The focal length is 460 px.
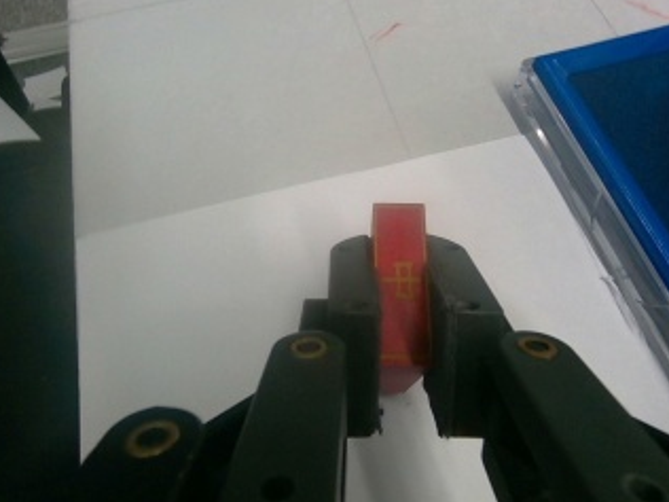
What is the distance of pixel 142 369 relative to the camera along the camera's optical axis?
12.6 centimetres

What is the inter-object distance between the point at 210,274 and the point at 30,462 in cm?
6.5

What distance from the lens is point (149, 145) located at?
15.6 cm

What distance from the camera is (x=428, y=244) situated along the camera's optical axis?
3.89 inches

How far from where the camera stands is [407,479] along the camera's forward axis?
0.367ft

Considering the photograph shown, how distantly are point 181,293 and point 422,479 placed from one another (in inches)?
3.23

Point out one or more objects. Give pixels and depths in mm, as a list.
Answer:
- paper sheet [223,291]: 134 mm
- red stamp [399,287]: 89 mm

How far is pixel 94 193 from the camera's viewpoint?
0.150m

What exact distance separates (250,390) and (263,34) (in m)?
0.129

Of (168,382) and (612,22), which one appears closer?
(168,382)

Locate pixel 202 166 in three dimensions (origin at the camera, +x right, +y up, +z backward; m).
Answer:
(-0.043, 0.028, -0.152)

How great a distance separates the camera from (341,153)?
5.97 inches

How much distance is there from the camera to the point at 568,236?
13.4 centimetres

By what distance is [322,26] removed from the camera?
0.174 meters

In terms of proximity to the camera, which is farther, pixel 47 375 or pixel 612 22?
pixel 612 22

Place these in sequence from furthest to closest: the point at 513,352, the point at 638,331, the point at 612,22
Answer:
the point at 612,22 → the point at 638,331 → the point at 513,352

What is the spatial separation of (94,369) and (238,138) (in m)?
0.082

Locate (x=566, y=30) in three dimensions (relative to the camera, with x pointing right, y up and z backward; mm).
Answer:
(87, 83, -168)
